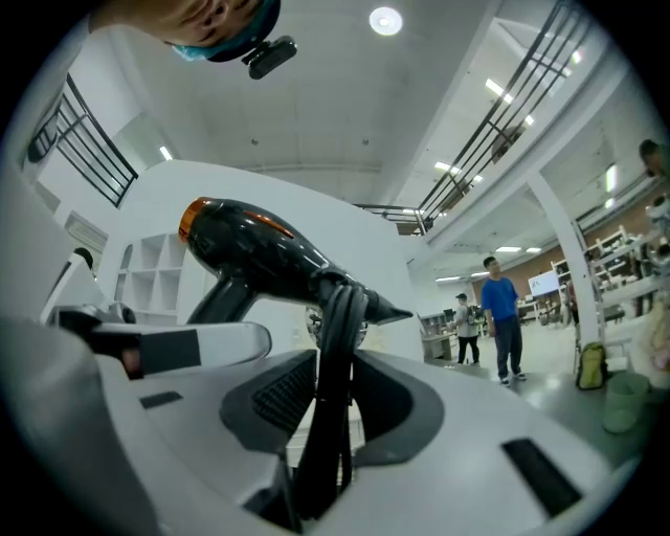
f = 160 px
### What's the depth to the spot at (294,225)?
1.22 m

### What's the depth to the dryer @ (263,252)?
0.12 m

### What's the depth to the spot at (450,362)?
2.42 m

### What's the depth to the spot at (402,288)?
1.20 m

